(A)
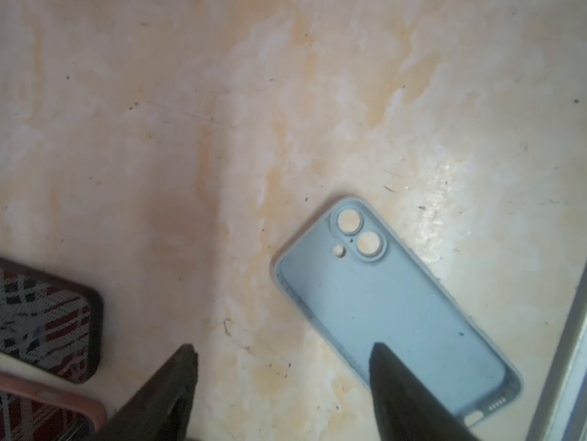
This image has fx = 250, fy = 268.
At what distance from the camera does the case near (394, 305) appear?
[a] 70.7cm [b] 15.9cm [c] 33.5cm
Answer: b
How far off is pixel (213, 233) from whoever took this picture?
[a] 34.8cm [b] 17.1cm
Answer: b
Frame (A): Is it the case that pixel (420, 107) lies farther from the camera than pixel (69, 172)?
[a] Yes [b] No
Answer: b
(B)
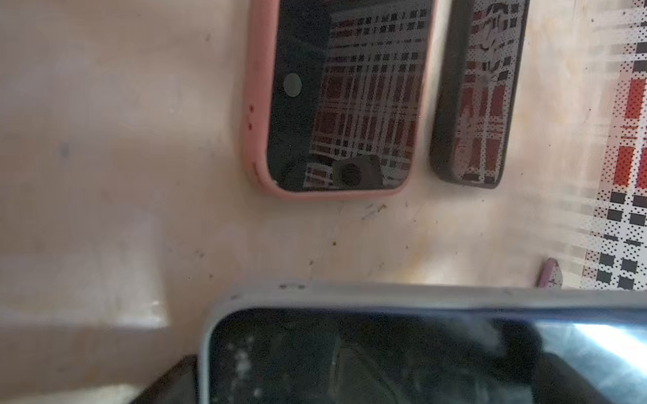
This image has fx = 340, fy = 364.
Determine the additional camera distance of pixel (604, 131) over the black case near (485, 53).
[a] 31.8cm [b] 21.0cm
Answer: a
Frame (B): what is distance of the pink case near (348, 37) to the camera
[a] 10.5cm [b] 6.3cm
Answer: a
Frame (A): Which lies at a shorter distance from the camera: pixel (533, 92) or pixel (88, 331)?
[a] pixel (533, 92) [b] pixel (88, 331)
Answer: a
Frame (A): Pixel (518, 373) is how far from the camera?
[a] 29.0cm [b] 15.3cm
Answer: b
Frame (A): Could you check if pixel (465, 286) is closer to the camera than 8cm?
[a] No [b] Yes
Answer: a
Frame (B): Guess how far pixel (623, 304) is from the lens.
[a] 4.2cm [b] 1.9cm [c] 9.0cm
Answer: c
